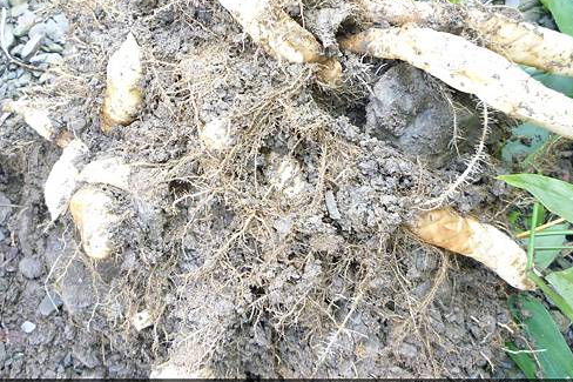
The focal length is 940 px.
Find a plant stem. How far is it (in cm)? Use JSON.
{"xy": [532, 228], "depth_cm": 81.5}
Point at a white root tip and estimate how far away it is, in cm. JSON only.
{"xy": [476, 243], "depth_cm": 82.5}
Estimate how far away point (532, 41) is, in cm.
84.7
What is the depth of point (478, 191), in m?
0.845
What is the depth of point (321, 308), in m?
0.810
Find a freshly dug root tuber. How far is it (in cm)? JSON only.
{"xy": [487, 81], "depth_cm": 78.4}
